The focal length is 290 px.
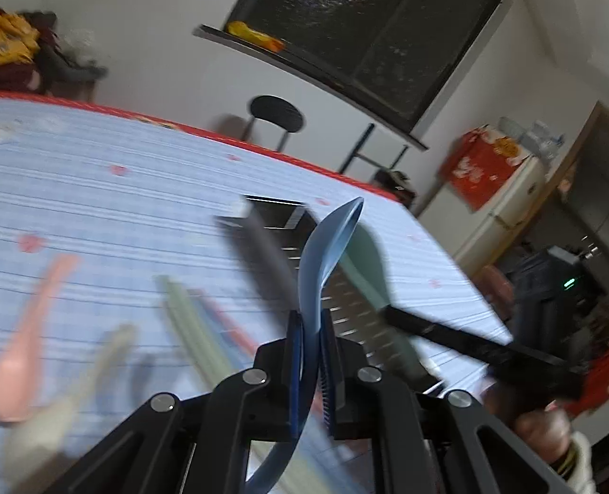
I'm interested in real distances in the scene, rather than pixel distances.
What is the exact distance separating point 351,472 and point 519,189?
1975 mm

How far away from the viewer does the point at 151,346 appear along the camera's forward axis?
179 mm

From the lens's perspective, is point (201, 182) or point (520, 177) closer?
point (201, 182)

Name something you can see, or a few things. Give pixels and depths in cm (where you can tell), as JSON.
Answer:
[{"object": "chopsticks", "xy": [193, 324], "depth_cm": 21.2}, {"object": "cream spoon", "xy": [65, 399]}, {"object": "blue spoon", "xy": [329, 248], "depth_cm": 12.4}, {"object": "pink spoon", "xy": [23, 352]}]

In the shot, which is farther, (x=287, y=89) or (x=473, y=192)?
(x=473, y=192)

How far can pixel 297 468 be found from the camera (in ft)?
0.52

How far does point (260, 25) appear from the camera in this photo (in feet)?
3.34

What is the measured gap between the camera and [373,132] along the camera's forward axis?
156.6cm

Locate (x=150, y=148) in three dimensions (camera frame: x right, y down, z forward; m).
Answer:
(-0.231, -0.148, 0.376)

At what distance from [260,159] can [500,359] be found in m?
0.52

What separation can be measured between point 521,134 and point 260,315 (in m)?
2.12

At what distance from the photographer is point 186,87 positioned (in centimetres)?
101.1

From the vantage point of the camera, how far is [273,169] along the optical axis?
1.786 feet

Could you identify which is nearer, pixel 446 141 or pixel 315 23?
pixel 315 23

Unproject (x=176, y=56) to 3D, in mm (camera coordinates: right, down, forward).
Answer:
(-509, -756, 895)

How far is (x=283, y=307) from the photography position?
11.12 inches

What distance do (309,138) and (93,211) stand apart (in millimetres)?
1345

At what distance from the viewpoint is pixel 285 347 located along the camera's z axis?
0.10 m
